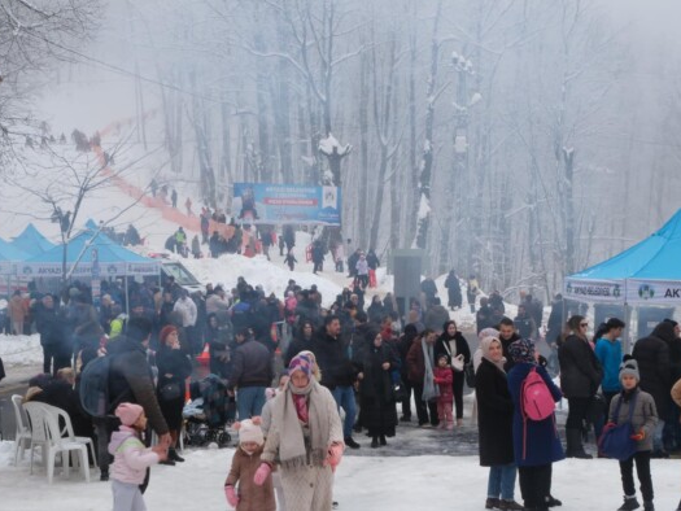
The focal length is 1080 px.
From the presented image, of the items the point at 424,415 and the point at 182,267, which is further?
the point at 182,267

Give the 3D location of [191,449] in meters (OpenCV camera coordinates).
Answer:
(-1.78, 2.31, 12.83)

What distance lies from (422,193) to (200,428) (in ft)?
108

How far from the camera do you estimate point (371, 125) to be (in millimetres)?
61496

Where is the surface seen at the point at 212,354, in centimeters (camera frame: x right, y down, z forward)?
(-187, 144, 1566)

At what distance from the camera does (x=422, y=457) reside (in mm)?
12322

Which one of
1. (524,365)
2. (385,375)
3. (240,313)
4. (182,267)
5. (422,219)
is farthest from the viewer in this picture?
(422,219)

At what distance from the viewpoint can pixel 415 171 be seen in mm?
51097

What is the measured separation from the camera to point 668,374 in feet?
41.6

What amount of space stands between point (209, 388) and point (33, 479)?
8.92 feet

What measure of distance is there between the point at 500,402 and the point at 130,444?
130 inches

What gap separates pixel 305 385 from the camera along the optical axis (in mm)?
7735

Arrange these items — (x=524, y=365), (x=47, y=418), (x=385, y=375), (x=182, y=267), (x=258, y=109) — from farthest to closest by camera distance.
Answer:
(x=258, y=109), (x=182, y=267), (x=385, y=375), (x=47, y=418), (x=524, y=365)

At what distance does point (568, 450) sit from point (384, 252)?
49.0 metres

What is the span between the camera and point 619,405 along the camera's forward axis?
9.35m

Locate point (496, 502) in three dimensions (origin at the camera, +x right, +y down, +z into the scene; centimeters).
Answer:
(137, 218, 954)

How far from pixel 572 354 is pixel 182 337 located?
5576mm

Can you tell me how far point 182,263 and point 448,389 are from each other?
22.5 m

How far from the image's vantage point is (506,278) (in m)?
60.8

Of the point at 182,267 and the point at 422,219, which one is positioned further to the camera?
the point at 422,219

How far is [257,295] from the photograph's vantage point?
77.7ft

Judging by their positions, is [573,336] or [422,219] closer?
[573,336]

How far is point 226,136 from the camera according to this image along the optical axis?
67.9 metres
